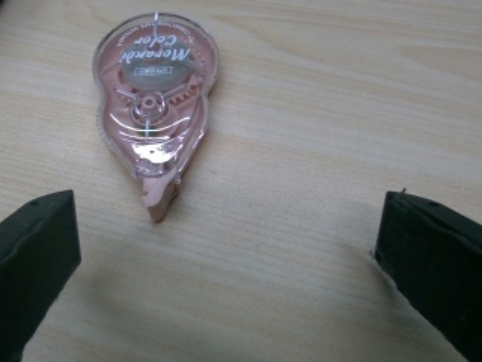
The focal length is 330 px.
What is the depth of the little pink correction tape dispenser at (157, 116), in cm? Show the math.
Actual size ≈ 4.0 cm
Edge pixels: (100, 105), (205, 125)
Size in the image = sqrt((205 - 100)^2 + (125 - 105)^2) = 107 px
Distance = focal length * actual size / size in the image = 330 * 4.0 / 107 = 12.3 cm
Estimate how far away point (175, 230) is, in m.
0.109
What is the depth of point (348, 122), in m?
0.128
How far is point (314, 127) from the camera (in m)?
0.128
